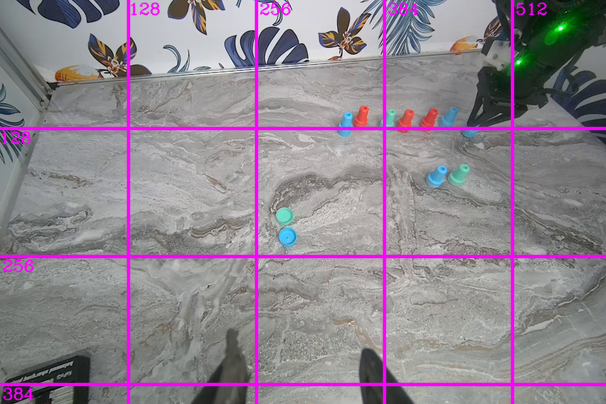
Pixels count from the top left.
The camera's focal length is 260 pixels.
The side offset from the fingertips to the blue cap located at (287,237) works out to 0.9 inches to the left.
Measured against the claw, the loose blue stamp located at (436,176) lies right.
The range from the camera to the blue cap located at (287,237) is 15.0 inches.
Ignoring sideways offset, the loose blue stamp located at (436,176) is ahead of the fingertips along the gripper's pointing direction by 14.3 inches.
